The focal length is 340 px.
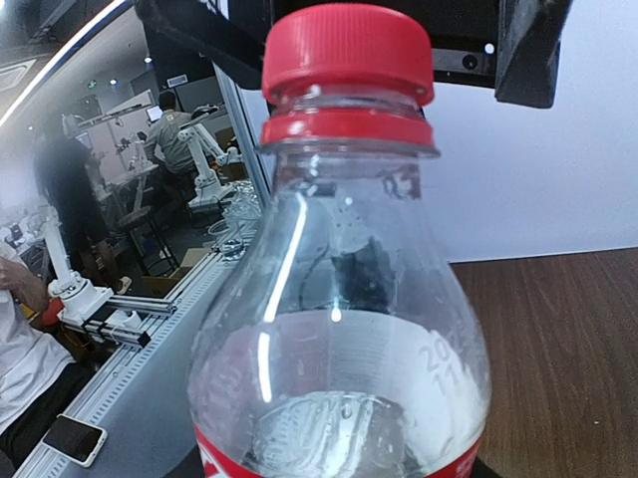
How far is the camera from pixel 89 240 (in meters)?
2.372

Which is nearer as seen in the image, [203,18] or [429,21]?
[203,18]

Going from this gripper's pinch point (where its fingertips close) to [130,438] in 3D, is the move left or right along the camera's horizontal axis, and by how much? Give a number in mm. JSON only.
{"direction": "left", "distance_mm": 315}

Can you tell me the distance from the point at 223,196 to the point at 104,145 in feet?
8.588

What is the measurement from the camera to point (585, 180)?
513mm

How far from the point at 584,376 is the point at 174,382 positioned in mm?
640

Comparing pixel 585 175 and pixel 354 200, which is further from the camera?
pixel 585 175

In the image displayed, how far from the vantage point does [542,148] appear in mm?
517

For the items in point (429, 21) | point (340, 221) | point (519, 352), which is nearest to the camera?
point (340, 221)

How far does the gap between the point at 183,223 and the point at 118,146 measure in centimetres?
115.3

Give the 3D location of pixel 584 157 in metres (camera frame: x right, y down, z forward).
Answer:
(0.492, -0.150, 0.495)

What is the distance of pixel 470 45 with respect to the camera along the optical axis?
10.5 centimetres

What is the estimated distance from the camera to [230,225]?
41.22 inches

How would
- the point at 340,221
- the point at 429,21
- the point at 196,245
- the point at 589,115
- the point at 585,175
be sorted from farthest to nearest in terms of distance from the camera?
the point at 196,245
the point at 585,175
the point at 589,115
the point at 429,21
the point at 340,221

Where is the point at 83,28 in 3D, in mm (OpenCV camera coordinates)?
(-2827, -2452, 2734)

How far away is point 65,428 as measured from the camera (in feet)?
1.394

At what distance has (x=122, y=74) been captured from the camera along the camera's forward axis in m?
3.360

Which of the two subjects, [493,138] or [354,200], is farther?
[493,138]

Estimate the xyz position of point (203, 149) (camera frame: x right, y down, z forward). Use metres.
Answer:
(-0.483, -0.351, 1.276)

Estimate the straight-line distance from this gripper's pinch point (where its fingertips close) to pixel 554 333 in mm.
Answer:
472

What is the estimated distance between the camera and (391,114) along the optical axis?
5.6 centimetres

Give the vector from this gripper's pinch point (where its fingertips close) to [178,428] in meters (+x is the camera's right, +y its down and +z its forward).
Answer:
(-0.223, 0.238, 0.335)

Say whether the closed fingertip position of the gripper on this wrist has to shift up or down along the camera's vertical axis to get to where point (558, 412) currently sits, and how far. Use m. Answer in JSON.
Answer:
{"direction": "down", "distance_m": 0.159}

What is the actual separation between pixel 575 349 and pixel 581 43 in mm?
505

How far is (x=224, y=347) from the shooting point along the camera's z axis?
0.062 m

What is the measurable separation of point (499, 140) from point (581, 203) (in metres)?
0.222

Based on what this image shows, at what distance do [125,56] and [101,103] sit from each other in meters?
0.665
